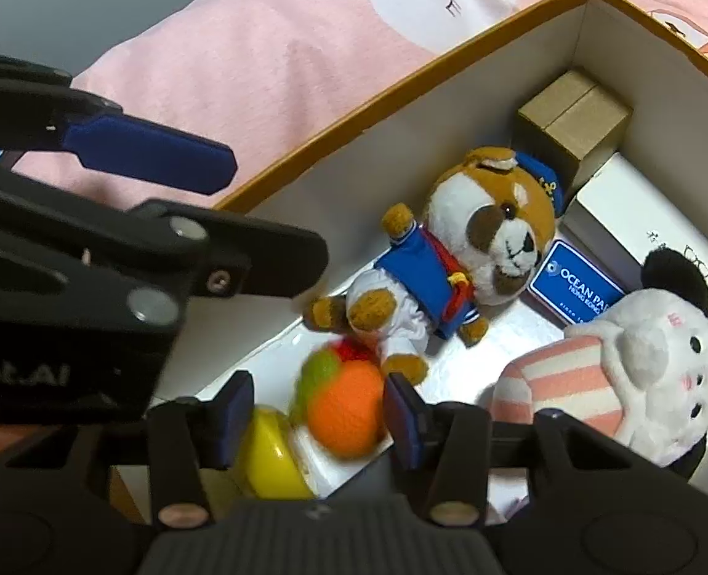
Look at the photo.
Compute the depth of the pink cloud-print duvet @ [297, 13] in camera coordinates. (in centimetres) Answer in a sentence.
Answer:
It's roughly 21.2 cm from the lens.
Compute the depth of point [243, 93] in camera coordinates. (in centimetres) Answer in a sentence.
Answer:
It's roughly 19.5 cm from the lens.
Compute the depth of the sailor bear plush @ [457, 259] in camera coordinates. (in centimetres) Answer in a sentence.
Answer:
It's roughly 19.7 cm from the lens.
Compute the depth of the yellow toy @ [273, 449] in camera coordinates. (in centimetres) Answer in a sentence.
Answer:
It's roughly 17.4 cm from the lens.
Compute the depth of the blue Ocean Park card @ [573, 283] in camera coordinates. (in centimetres) Answer in a sentence.
Answer:
It's roughly 22.2 cm from the lens.
Compute the depth of the blurred orange knitted fruit @ [346, 412] in camera coordinates. (in centimetres) Answer in a sentence.
Answer:
It's roughly 18.5 cm from the lens.
